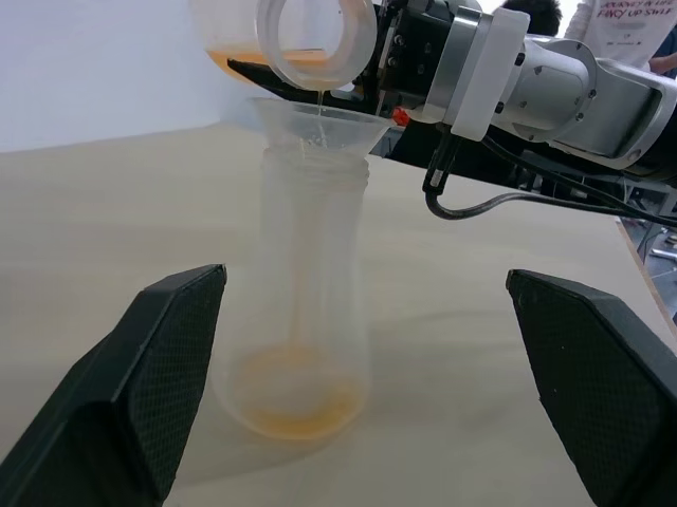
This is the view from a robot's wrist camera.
depth of pixel column 199, row 370
Answer in a sentence.
Answer:
Seen from the camera, pixel column 199, row 370 lies at a depth of 3.2 in.
Along the optical axis, what's the offset from pixel column 189, row 300 to pixel column 637, row 282? Answer in a sentence.
Answer:
How much farther pixel column 637, row 282 is than pixel column 189, row 300 from the camera: 16.3 in.
Give the depth of pixel column 117, row 356 relative to the camera. Answer in a sentence.
Answer:
Judging by eye, pixel column 117, row 356 is 2.4 in from the camera.
Looking at this photo, what's the depth of pixel column 349, row 32? Answer in a sentence.
Answer:
In camera coordinates, pixel column 349, row 32 has a depth of 6.9 in.
Does the camera see pixel column 454, row 52 at a greater distance than pixel column 613, row 150? True or false?
Answer:
False.
Kindly provide the distance between pixel column 199, row 370 and pixel column 349, row 32. Answer in a sentence.
Answer:
The straight-line distance between pixel column 199, row 370 and pixel column 349, row 32 is 6.1 in.
